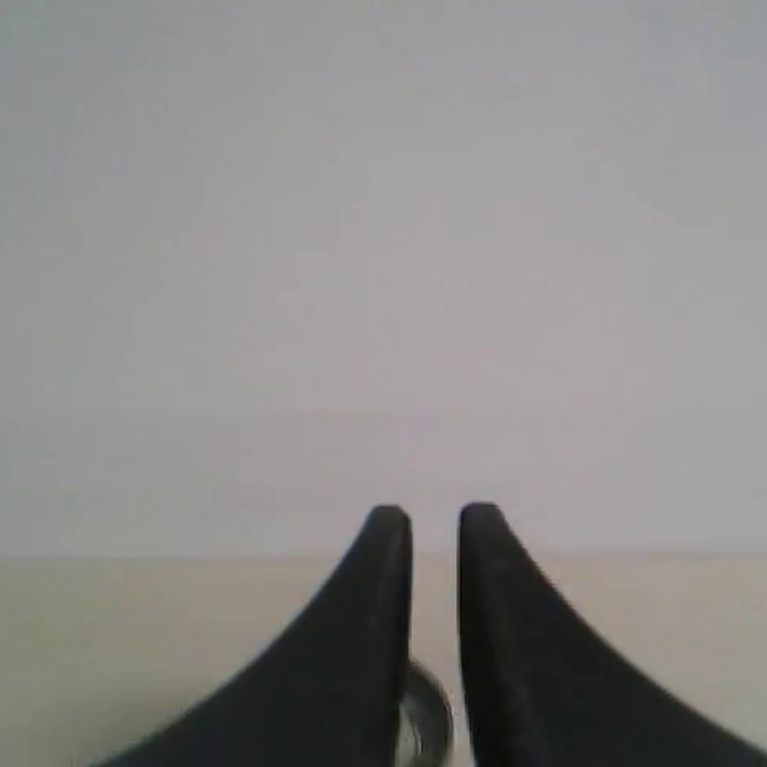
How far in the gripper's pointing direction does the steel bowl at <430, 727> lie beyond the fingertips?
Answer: About 28.9 centimetres.
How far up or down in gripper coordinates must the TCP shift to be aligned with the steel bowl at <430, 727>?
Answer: Down by 33.1 centimetres.
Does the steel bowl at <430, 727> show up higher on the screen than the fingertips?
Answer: No.
